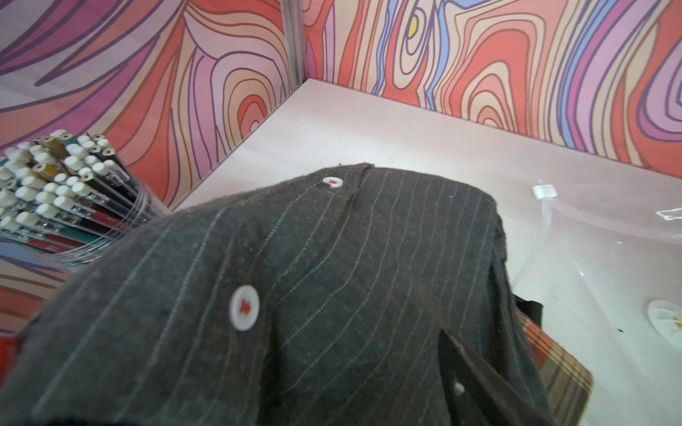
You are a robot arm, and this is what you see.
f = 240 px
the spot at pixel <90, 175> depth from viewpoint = 16 cm
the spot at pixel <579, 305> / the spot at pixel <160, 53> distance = 65 cm
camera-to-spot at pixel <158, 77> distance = 35 cm
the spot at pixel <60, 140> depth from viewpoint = 17 cm
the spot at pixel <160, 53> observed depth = 34 cm
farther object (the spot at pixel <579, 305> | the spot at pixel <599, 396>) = the spot at pixel <579, 305>
